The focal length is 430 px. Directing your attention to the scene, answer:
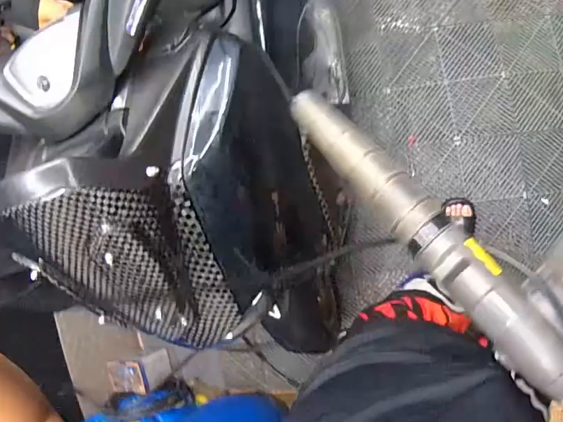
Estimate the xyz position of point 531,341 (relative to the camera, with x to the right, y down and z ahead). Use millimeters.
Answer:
(193, 99, 280)

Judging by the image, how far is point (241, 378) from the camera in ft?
5.183

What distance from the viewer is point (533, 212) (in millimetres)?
1157

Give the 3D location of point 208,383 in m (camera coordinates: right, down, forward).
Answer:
(-0.312, 0.684, 1.619)

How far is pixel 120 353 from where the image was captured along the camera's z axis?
164.0cm

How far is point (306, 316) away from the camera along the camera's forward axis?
3.260 feet

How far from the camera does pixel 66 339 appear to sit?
1431mm

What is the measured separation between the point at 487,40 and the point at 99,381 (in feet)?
6.143

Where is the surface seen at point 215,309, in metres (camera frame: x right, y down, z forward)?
(-0.098, 0.141, 0.607)

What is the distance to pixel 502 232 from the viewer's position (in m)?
1.212

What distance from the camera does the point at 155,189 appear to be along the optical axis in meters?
0.455

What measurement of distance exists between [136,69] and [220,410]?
1.281 meters

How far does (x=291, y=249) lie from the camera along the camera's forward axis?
0.669 meters

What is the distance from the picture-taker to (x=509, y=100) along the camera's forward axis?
3.874ft
